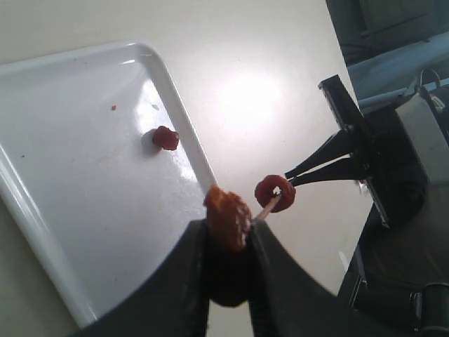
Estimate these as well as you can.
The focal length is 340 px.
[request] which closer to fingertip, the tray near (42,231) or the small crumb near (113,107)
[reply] Looks like the tray.
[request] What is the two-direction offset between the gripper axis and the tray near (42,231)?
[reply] Move 129 mm to the left and 66 mm down.
